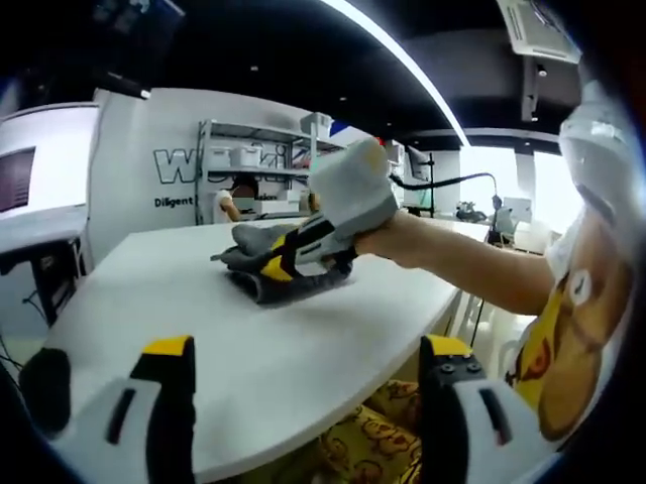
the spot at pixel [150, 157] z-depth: 7 ft
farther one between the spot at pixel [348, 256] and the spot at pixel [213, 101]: the spot at pixel [213, 101]
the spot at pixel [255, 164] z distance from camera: 8 ft
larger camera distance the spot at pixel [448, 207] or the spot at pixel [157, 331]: the spot at pixel [448, 207]
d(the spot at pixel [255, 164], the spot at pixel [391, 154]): 14 ft
